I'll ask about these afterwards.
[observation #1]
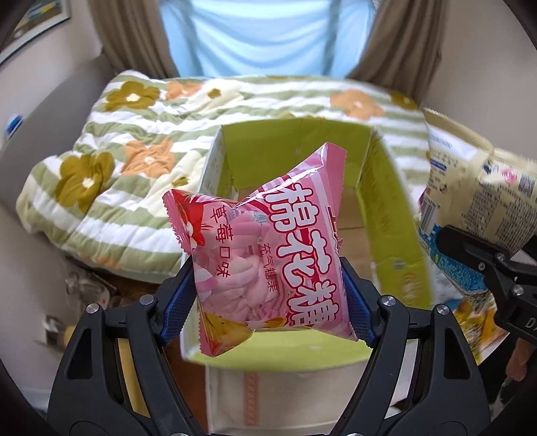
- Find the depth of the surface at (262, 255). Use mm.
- around 93 mm
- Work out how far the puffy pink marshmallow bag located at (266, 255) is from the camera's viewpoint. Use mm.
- around 93 mm
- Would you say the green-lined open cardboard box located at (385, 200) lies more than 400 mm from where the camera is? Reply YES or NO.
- NO
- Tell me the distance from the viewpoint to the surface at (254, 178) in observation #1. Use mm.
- around 307 mm
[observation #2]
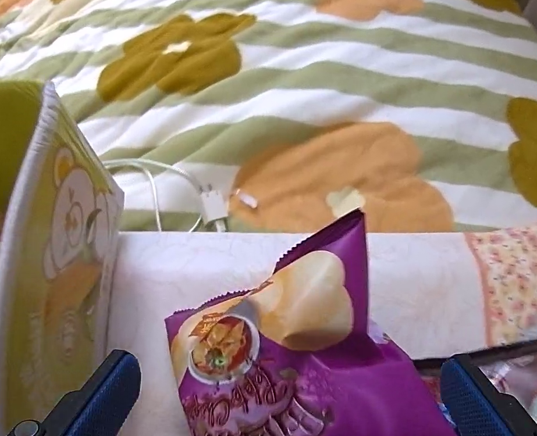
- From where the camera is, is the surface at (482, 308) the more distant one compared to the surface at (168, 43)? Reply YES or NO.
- NO
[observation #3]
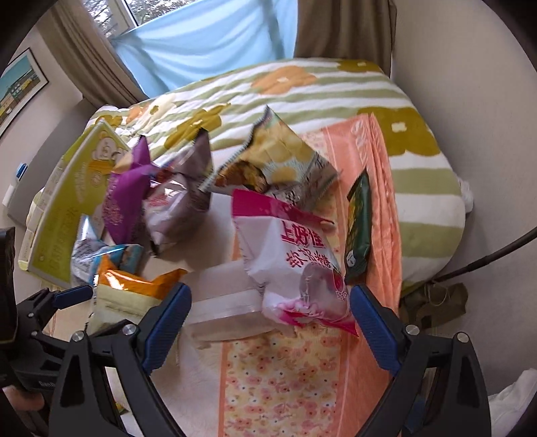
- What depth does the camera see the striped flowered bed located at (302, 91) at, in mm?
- around 532 mm
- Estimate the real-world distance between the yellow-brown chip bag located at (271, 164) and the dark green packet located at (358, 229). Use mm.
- around 73 mm
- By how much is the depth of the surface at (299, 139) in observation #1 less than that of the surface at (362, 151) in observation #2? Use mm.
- 146 mm
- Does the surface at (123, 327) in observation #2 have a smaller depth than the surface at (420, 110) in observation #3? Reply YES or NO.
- YES
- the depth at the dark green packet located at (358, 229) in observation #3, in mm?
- around 125 mm
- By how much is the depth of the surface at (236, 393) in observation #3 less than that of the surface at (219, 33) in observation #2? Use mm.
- 398 mm
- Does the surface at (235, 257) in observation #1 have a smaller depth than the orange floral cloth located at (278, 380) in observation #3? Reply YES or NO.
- YES
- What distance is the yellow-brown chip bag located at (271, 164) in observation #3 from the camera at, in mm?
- around 137 mm
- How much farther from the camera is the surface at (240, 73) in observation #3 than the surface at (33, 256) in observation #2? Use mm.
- 566 mm
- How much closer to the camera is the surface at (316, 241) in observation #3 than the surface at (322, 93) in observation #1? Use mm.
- 651 mm
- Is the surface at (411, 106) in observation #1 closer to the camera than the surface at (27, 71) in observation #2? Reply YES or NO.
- NO
